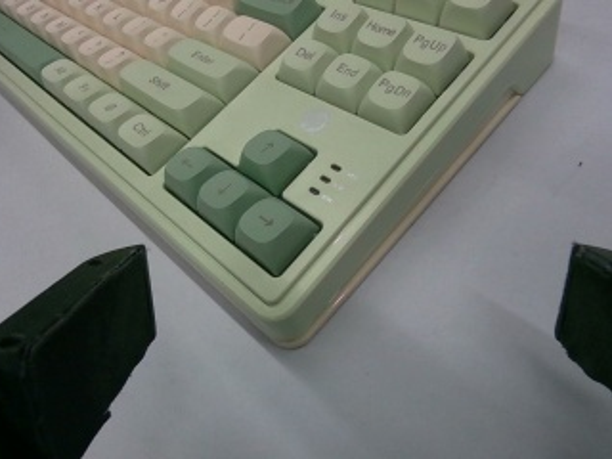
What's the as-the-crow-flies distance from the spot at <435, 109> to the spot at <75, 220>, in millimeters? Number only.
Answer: 145
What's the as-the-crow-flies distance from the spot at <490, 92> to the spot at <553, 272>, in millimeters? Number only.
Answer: 60
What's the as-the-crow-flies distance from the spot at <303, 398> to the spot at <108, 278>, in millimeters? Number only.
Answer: 64
